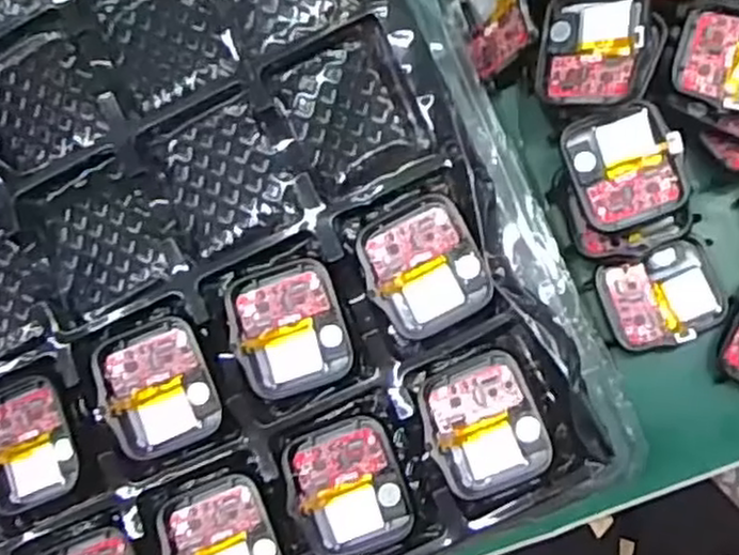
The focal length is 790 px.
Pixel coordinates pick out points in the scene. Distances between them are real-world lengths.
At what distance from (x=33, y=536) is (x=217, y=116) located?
0.513 feet

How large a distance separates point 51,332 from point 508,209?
16.6 centimetres

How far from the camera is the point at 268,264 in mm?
268

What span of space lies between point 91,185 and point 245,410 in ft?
0.321

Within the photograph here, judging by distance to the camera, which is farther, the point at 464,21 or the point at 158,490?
the point at 464,21

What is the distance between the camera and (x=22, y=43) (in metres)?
0.292

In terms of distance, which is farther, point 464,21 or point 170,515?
point 464,21

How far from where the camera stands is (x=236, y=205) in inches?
10.72

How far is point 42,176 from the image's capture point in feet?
0.941

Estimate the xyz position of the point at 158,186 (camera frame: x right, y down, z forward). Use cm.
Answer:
(-7.2, -3.1, 27.7)

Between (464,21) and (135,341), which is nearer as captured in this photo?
(135,341)

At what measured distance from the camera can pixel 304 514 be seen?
257 millimetres

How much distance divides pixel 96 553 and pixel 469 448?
13.2 centimetres

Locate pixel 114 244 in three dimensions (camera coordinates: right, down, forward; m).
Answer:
(-0.087, -0.011, 0.277)

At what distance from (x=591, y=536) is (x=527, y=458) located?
17.7cm

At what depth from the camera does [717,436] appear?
28.3 centimetres

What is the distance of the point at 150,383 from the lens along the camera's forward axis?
0.873ft

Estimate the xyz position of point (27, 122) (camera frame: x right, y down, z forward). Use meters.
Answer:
(-0.122, -0.055, 0.290)

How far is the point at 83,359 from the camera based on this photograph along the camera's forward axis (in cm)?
26.8

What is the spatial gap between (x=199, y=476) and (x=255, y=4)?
0.533 feet

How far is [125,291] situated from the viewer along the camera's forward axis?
27.4 centimetres
